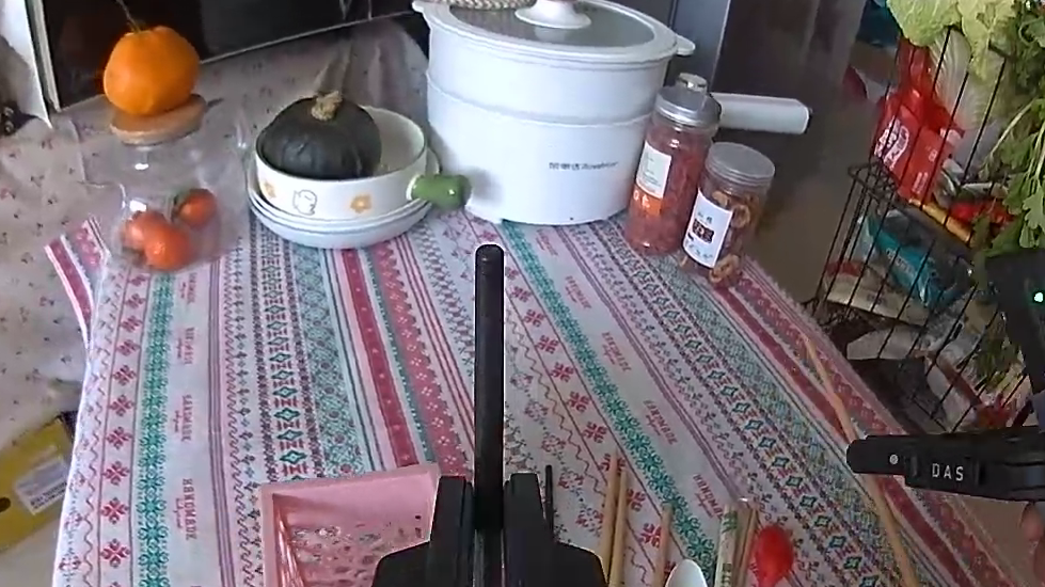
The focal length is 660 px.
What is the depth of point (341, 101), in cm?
53.6
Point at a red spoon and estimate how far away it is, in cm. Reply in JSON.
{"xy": [773, 553], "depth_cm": 35.4}
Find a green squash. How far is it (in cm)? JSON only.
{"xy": [322, 139], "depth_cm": 51.0}
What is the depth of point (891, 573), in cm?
34.0
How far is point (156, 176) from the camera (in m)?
0.482
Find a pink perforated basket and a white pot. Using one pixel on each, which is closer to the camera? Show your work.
Pink perforated basket: at (328, 534), depth ≈ 28.4 cm
White pot: at (529, 168), depth ≈ 55.7 cm
Depths: 28.4 < 55.7
Closer: pink perforated basket
